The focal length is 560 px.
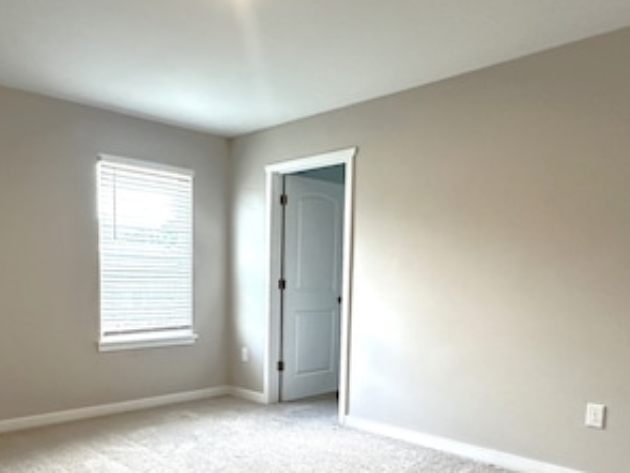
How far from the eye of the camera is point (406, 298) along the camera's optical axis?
3.94 m

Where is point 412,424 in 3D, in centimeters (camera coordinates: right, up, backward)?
(66, -132, -381)

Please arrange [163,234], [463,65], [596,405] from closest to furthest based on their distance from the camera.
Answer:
[596,405]
[463,65]
[163,234]

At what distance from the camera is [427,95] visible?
3.95 m

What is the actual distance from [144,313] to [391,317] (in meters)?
2.02

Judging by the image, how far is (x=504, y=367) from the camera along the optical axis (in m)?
3.42

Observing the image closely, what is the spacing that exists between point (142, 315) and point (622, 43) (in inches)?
142

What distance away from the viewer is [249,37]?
3.16 meters

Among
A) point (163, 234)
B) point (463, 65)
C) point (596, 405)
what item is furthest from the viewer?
point (163, 234)

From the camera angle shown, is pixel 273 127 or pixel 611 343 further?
pixel 273 127

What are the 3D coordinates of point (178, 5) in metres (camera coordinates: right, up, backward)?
(-0.66, 1.04, -2.79)

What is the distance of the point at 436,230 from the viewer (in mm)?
3836

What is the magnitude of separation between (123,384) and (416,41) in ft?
10.6

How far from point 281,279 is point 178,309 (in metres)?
0.94

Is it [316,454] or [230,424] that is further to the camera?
[230,424]

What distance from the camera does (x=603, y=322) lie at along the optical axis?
122 inches

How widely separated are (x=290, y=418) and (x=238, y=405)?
0.59m

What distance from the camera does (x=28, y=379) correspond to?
378cm

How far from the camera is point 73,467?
299 centimetres

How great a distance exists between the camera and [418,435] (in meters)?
3.76

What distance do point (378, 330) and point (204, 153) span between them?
2237mm

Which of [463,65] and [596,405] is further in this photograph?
[463,65]

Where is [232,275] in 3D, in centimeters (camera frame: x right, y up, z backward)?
(-79, -39, -515)
